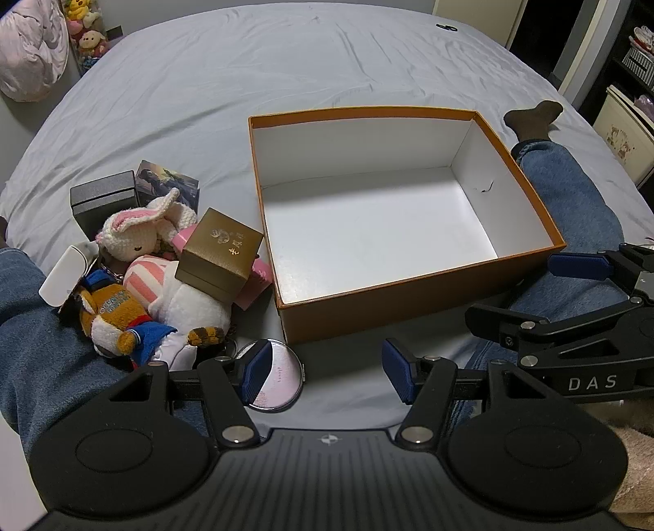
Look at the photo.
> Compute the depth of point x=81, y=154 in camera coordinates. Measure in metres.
0.412 m from the camera.
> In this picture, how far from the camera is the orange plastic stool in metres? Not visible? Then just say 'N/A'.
N/A
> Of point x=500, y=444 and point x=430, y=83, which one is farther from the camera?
Looks like point x=430, y=83.
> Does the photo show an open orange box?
Yes.
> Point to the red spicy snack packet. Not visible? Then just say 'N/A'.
N/A
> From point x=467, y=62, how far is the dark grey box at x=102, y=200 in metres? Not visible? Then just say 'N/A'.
That's roughly 1.006 m.
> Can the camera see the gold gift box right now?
Yes.
